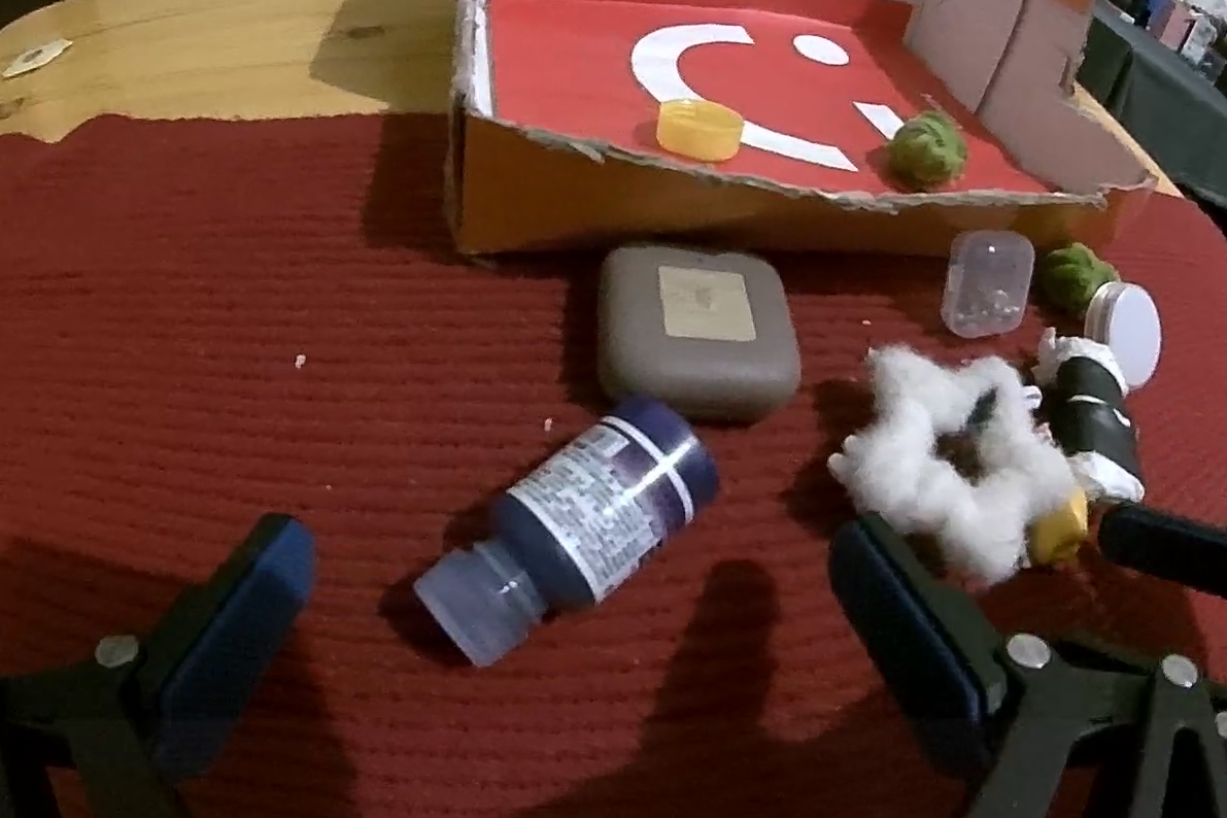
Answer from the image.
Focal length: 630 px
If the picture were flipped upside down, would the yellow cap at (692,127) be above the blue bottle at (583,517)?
No

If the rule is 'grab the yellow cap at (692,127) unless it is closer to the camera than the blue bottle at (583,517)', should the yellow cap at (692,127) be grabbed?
Yes

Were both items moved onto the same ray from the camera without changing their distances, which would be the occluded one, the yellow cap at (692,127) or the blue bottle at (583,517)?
The yellow cap

